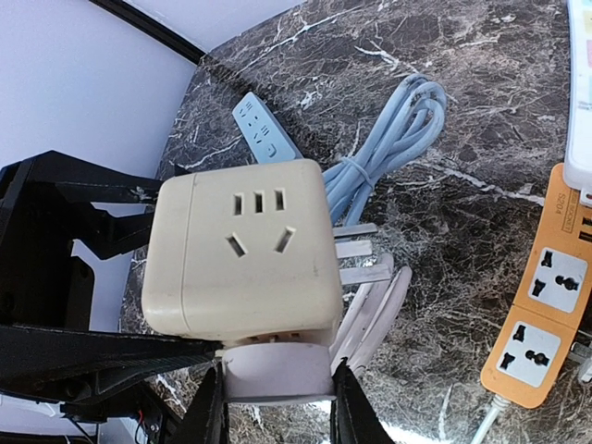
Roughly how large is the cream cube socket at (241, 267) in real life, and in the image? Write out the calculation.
Physical span ≈ 5.5 cm
Edges: (241, 167), (242, 344)
Span in the image = √((242 − 241)² + (344 − 167)²) = 177 px
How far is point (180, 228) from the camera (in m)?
0.091
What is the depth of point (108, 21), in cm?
54.8
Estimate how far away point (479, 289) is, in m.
0.203
